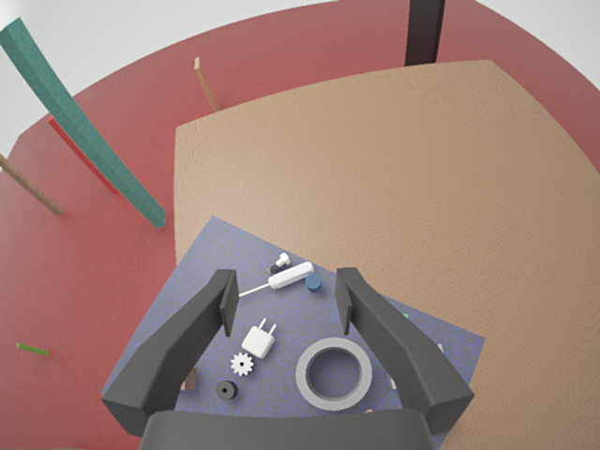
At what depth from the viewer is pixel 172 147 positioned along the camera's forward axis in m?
2.111

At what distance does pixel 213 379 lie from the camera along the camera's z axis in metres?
0.398

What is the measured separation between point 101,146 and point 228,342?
4.156ft

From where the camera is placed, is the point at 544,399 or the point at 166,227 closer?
the point at 544,399

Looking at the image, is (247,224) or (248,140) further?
(248,140)

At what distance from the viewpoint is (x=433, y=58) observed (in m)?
1.459

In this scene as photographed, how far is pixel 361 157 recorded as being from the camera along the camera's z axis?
0.577 meters

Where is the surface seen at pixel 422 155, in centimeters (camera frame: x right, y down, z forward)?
(26.1, -14.9, 56.1)

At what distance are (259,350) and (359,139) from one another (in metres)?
0.470

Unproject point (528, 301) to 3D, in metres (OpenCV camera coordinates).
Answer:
(0.402, 0.135, 0.380)

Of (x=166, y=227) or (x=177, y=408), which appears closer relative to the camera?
(x=177, y=408)

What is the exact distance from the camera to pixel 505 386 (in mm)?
322

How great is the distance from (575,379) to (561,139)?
626 mm

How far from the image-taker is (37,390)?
47.47 inches

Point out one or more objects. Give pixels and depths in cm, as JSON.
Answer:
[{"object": "gear", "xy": [240, 366], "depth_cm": 39.1}, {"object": "screwdriver", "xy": [287, 277], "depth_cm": 44.9}, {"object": "plug", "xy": [259, 340], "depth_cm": 40.5}, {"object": "cylinder", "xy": [313, 283], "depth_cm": 43.3}]

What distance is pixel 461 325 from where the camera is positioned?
1.270ft

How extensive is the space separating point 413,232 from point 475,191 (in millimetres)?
175

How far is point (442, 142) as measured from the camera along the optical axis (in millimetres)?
574
